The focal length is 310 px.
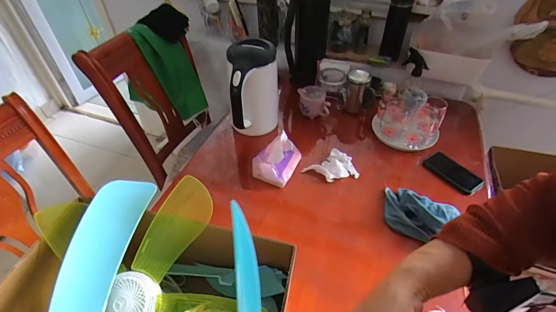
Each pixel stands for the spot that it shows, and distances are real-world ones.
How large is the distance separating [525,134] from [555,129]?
0.079m

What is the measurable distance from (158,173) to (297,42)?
704 millimetres

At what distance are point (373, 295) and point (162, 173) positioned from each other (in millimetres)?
988

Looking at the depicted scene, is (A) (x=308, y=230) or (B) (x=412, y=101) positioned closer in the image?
(A) (x=308, y=230)

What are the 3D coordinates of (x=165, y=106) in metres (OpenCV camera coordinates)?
(-0.411, -0.180, 1.136)

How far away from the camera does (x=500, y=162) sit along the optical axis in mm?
919

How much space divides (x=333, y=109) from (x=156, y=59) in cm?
61.7

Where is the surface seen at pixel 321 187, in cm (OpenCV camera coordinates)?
(11.0, 7.9, 79.0)

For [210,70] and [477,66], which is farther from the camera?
[210,70]

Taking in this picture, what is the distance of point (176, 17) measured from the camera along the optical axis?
107.4cm

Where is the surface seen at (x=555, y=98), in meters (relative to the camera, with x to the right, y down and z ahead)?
(0.912, -0.191, 1.026)

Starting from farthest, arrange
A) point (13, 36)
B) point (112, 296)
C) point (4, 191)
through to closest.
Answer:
point (13, 36)
point (4, 191)
point (112, 296)

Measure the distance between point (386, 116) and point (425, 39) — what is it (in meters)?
0.283

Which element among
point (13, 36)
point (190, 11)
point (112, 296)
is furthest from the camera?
point (13, 36)

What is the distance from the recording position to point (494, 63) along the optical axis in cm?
103.7

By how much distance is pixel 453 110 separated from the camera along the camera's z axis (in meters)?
1.081

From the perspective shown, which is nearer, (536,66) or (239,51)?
(239,51)

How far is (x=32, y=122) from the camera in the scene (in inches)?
28.37

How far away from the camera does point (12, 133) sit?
2.297 ft

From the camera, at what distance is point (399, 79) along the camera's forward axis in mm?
1074

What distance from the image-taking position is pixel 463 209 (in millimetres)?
757

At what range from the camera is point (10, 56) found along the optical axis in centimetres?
177.6

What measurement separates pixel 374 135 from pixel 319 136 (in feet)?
0.608
